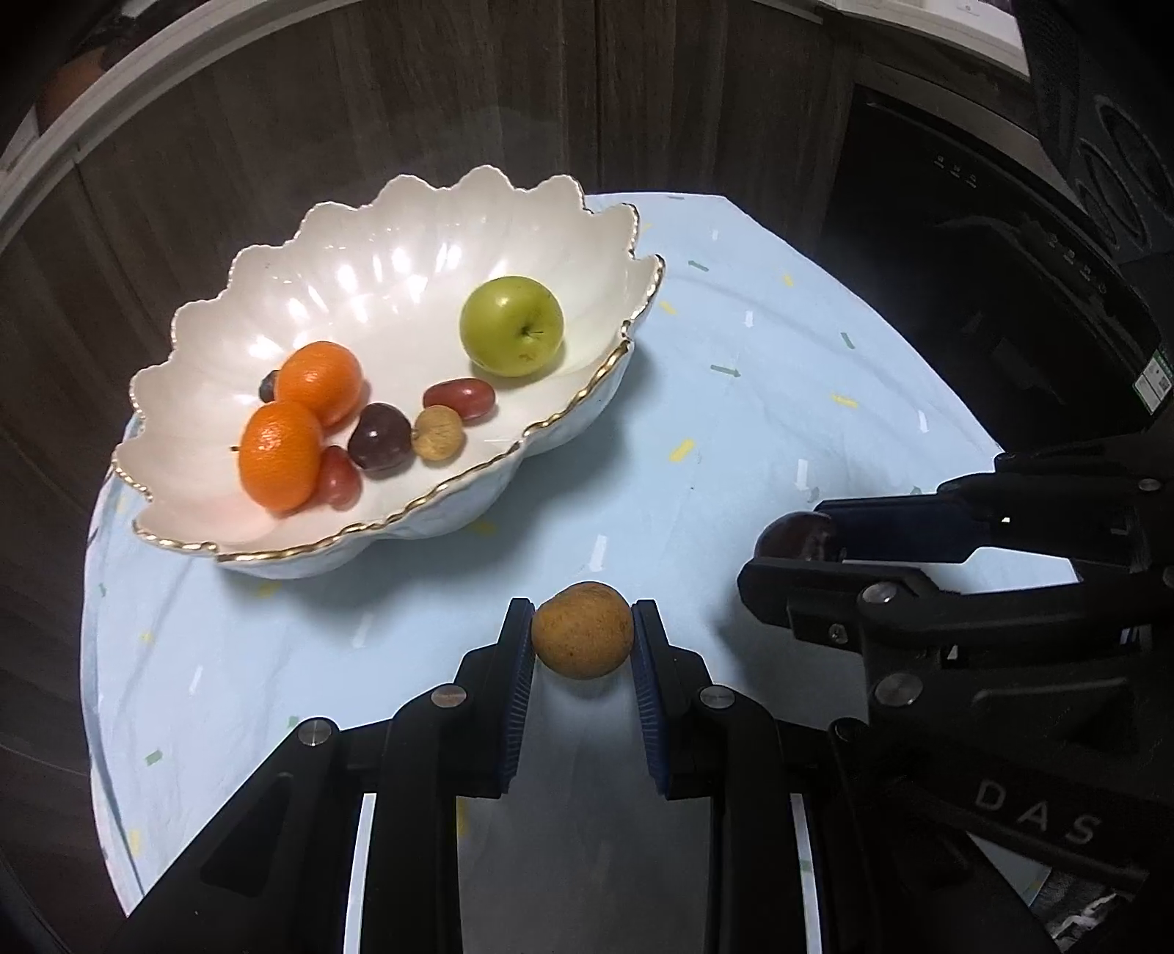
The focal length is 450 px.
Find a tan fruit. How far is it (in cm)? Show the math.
Position in the image: (582, 639)
Endpoints: (531, 631), (633, 631)
Size in pixels = 633 - 531 = 102 px
Actual size ≈ 2.5 cm
Depth = focal length × actual size / size in pixels = 450 × 2.5 / 102 = 11.0 cm
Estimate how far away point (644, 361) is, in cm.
22.5
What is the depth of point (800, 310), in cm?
24.5
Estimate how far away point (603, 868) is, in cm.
10.8
